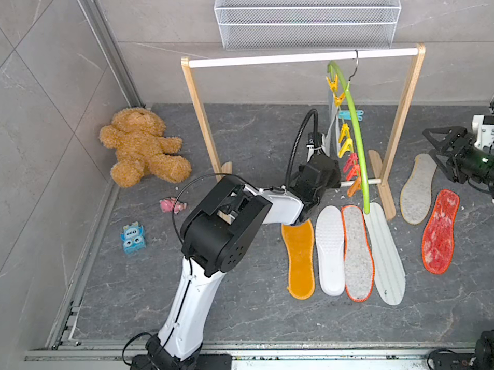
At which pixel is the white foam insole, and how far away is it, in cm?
(332, 254), 90.8 cm
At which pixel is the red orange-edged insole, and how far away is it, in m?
(439, 234), 0.946 m
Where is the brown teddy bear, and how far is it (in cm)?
(138, 142), 102.1 cm
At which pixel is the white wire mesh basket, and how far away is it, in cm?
(371, 20), 89.6 cm
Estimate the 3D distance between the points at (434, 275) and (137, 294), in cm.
68.5
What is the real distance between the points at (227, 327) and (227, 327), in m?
0.002
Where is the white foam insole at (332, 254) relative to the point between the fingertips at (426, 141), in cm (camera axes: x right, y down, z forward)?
-20.2, 27.3, 8.0
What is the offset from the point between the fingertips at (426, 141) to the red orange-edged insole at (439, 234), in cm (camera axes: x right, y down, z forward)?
7.0, 23.5, 11.8
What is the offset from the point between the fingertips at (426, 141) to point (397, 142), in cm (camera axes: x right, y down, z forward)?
-5.2, 0.3, 5.1
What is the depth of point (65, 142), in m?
0.91
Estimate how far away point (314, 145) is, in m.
0.90
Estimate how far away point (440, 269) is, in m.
0.88
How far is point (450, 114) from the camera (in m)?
1.22
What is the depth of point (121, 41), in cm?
108.7
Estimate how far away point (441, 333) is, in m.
0.80
